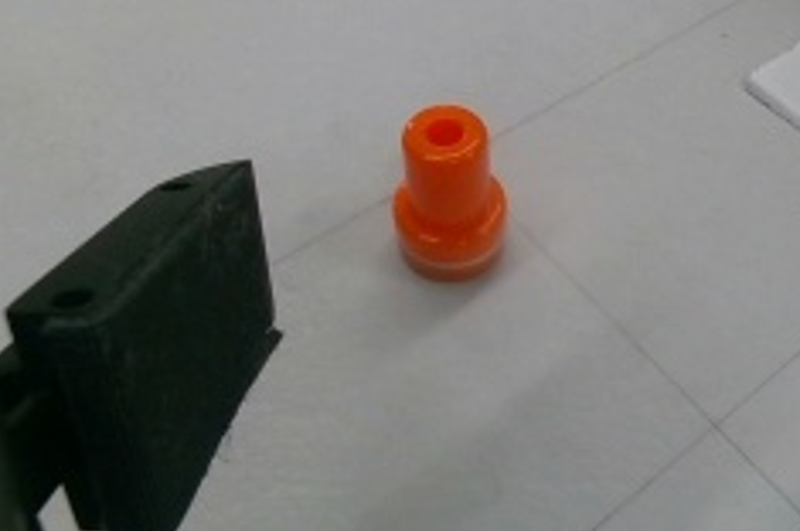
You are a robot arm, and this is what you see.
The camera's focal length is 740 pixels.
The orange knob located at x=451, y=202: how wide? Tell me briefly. 2.3 cm wide.
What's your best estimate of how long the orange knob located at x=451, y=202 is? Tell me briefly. I'd guess 3.8 cm.
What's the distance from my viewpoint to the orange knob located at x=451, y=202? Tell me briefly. Maybe 15.4 cm.
